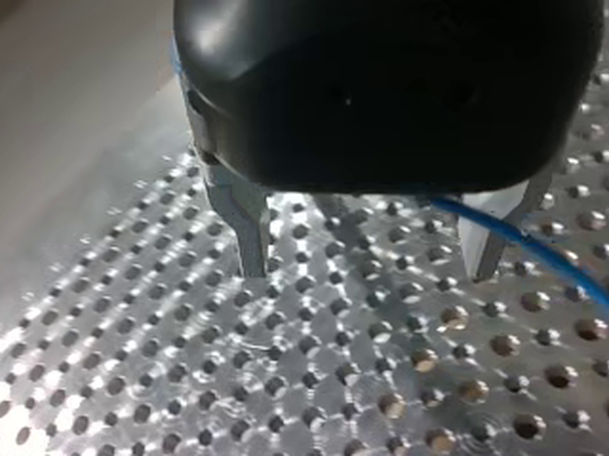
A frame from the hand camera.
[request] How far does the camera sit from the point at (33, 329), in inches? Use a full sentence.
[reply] The camera is separated from the point at (33, 329) by 10.9in.
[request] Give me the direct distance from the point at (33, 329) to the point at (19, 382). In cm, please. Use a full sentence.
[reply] Measured in 3D, the distance from the point at (33, 329) to the point at (19, 382) is 2.7cm.
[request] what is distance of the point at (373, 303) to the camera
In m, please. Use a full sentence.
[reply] The distance between the lens and the point at (373, 303) is 0.225m.
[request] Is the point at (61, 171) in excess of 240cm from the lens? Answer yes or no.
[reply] No.
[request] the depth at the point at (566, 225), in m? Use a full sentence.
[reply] The distance from the camera to the point at (566, 225) is 0.217m.
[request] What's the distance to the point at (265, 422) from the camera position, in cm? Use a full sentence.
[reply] From the viewpoint of this photo, the point at (265, 422) is 21.1cm away.
